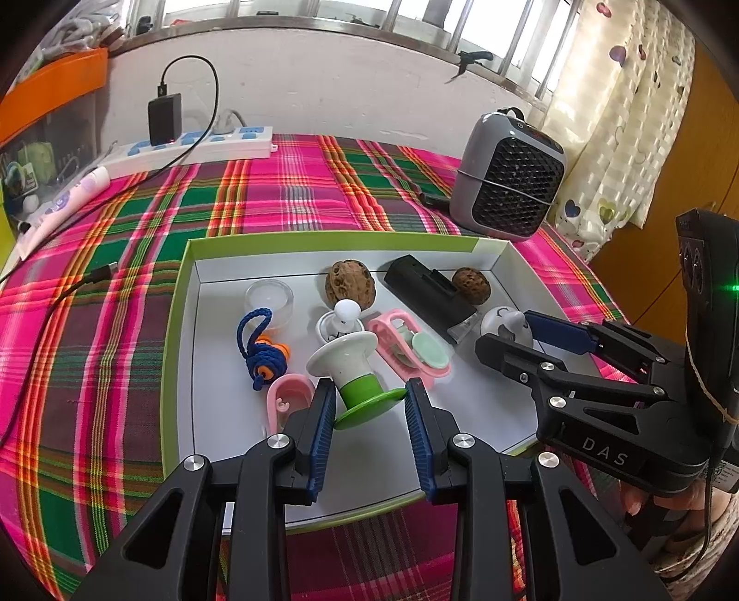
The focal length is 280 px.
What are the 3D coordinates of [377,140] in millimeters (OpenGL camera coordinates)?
(14, 342, -486)

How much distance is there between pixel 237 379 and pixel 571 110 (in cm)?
79.7

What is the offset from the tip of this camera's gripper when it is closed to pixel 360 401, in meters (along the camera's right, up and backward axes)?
(-0.003, 0.001, 0.023)

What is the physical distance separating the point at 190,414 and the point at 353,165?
0.332m

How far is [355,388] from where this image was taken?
110 mm

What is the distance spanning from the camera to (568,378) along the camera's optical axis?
0.102m

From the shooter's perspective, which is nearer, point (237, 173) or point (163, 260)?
point (163, 260)

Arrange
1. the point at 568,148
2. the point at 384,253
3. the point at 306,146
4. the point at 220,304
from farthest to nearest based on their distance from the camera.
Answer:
the point at 568,148 > the point at 306,146 > the point at 384,253 > the point at 220,304

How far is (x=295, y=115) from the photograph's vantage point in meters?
0.406

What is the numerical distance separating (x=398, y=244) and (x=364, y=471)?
0.139 metres

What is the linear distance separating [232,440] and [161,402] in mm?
42

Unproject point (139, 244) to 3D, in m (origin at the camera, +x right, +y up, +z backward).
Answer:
(-0.184, 0.056, -0.167)

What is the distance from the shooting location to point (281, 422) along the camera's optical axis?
0.358ft

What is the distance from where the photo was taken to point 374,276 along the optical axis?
195mm

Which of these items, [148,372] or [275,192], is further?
[275,192]

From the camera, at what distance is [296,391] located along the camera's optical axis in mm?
119

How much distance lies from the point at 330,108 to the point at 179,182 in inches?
12.73

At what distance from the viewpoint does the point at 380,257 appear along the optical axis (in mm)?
188

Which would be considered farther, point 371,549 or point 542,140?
point 542,140

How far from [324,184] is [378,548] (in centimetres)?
30.6

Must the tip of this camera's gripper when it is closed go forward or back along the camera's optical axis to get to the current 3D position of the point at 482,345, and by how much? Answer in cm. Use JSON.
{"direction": "forward", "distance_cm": 2.1}

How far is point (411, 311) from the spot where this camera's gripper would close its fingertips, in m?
0.070

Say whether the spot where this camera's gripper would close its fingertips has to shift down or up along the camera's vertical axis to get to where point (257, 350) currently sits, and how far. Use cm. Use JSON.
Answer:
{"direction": "up", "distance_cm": 1.8}

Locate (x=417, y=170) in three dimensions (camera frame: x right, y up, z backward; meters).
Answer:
(0.069, 0.209, -0.374)

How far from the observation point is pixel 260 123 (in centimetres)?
39.6

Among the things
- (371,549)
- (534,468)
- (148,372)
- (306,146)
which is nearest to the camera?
(534,468)

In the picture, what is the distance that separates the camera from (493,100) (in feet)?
1.474
